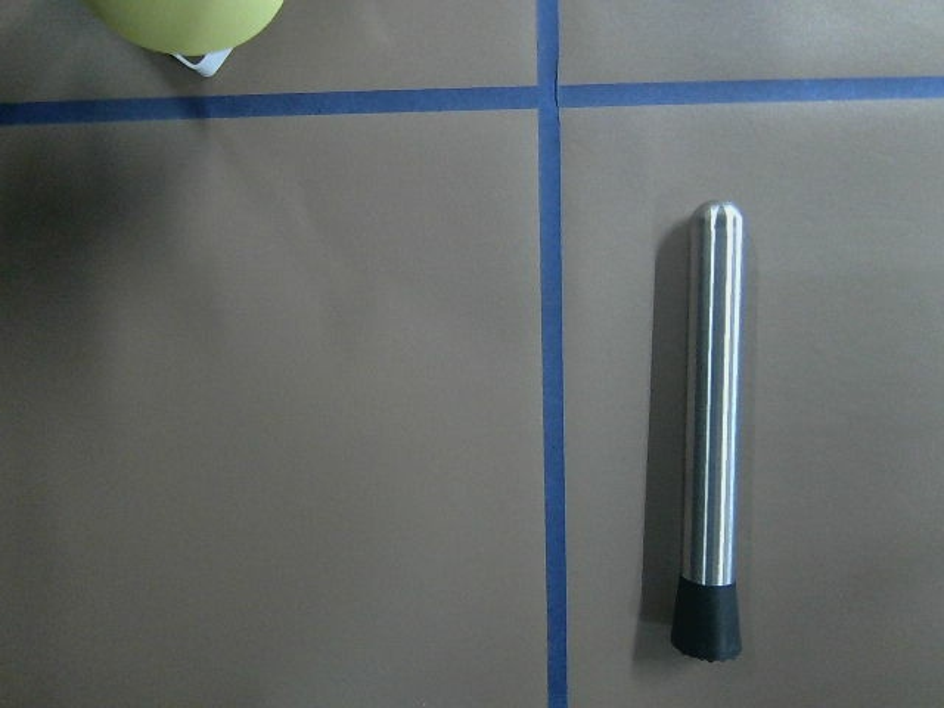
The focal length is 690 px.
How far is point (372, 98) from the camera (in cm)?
31.1
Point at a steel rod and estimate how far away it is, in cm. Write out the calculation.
Position in the image: (714, 428)
Edges: (705, 660), (710, 204)
Apparent size = sqrt((710 - 705)^2 + (660 - 204)^2) = 456 px
Real size ≈ 20.9 cm
Distance = focal length * real size / apparent size = 690 * 20.9 / 456 = 31.6 cm
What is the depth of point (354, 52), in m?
0.309
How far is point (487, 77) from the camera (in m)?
0.311
